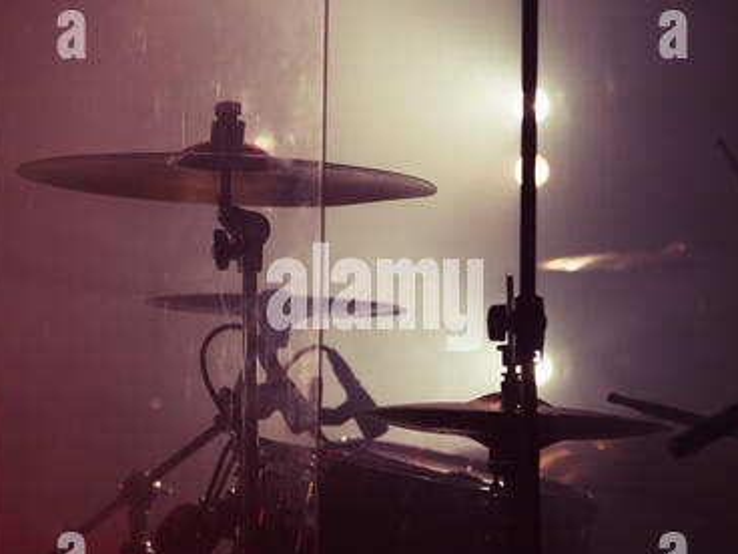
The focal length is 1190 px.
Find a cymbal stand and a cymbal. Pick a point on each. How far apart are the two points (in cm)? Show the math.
Cymbal stand: at (247, 261), depth ≈ 127.7 cm
Cymbal: at (207, 179), depth ≈ 132.6 cm
Offset across the image ≈ 10.6 cm
Depth offset = 132.6 - 127.7 = 4.9 cm
Total distance = sqrt(offset across the image^2 + depth offset^2) = sqrt(10.6^2 + 4.9^2) = 11.7 cm
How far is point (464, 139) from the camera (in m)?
1.71
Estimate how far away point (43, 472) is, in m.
1.45
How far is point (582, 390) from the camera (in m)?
1.74
